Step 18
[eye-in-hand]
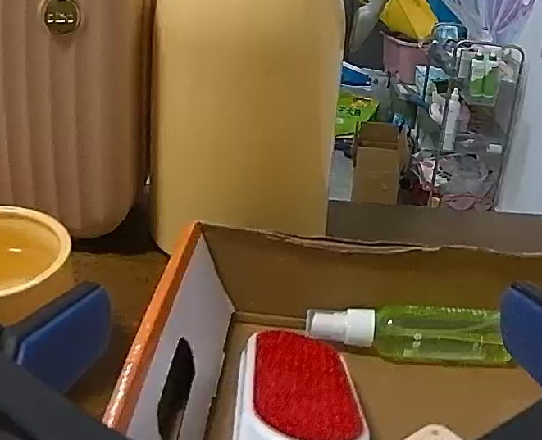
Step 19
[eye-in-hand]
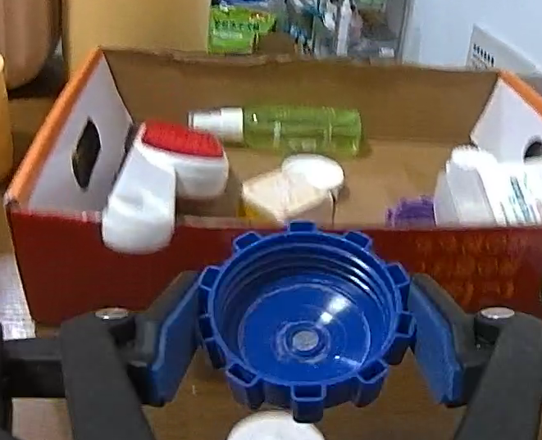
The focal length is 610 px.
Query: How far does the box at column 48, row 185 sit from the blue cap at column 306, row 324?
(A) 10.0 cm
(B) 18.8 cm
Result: B
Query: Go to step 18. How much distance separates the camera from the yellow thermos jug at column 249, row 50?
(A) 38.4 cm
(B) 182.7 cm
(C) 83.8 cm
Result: A
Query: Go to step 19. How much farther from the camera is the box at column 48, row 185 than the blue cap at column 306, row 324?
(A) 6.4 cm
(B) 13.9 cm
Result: B
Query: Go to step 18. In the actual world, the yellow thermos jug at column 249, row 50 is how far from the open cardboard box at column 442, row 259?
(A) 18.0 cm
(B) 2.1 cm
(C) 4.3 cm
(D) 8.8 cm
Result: A
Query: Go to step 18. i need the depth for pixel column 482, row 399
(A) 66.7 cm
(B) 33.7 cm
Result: B
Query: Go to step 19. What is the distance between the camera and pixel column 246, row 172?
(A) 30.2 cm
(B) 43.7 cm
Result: B
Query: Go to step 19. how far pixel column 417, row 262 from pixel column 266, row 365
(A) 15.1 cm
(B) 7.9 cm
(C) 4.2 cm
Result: A
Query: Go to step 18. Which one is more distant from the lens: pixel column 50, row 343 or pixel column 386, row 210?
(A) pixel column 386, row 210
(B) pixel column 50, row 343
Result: A
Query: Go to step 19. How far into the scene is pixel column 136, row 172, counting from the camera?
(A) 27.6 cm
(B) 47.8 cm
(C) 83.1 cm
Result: A
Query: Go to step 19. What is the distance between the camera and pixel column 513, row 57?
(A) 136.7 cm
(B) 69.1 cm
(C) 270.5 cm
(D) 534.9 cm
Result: A
